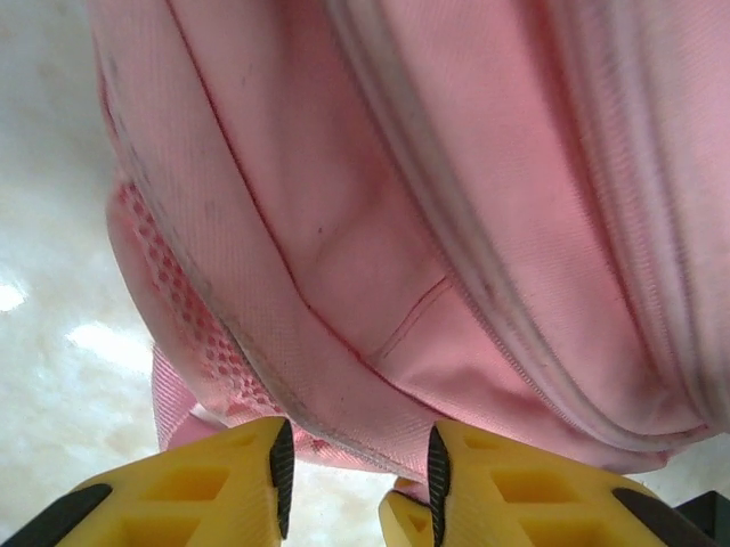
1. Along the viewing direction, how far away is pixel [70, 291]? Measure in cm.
14.5 cm.
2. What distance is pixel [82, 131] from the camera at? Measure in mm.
135 mm.
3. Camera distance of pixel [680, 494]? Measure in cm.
30.7 cm.
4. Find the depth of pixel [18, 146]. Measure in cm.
13.1 cm.
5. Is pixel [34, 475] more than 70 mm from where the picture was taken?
Yes.
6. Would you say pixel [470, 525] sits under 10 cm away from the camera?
Yes.
